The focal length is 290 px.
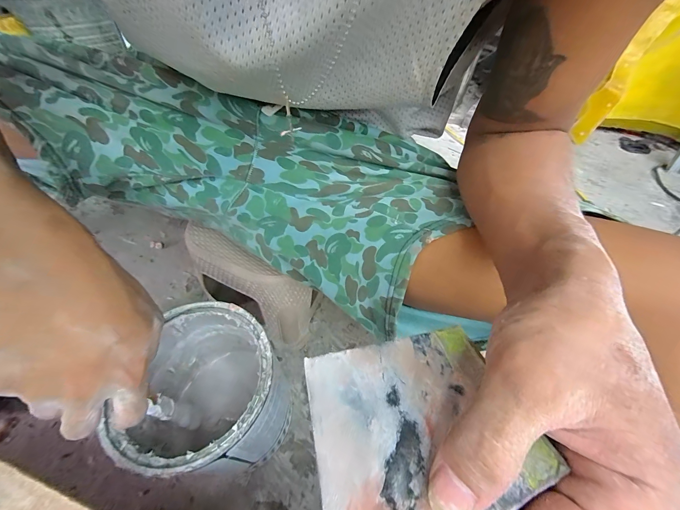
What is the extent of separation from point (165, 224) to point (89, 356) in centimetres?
57.8

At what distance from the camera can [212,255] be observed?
0.43 m

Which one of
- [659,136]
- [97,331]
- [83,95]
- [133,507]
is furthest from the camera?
[659,136]

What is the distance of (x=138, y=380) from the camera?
21.4 cm

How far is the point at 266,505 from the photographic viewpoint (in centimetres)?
39.3

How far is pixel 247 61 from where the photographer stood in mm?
188

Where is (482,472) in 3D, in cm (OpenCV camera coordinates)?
(5.0, 7.6, 10.2)

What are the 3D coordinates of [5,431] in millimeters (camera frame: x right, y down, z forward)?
(-499, 264, 434)

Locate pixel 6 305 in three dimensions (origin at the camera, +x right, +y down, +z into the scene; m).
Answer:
(-0.199, 0.030, 0.173)

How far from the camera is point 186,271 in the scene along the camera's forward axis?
24.11 inches

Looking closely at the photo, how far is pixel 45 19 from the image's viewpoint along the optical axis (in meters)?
1.01

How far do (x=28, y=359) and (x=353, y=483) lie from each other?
0.671ft

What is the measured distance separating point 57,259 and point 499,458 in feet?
0.82

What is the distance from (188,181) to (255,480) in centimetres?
41.2

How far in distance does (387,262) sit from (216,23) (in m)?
0.23

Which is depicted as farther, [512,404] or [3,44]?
[3,44]

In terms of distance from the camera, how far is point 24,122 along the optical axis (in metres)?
0.30

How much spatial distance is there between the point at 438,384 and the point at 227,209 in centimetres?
29.7

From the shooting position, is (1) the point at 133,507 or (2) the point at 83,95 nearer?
(2) the point at 83,95

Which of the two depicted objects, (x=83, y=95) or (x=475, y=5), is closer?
(x=475, y=5)

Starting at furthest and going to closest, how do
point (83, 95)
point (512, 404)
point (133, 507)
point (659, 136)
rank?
point (659, 136)
point (133, 507)
point (83, 95)
point (512, 404)

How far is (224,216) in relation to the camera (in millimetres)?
361

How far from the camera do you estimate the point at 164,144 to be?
0.31 metres
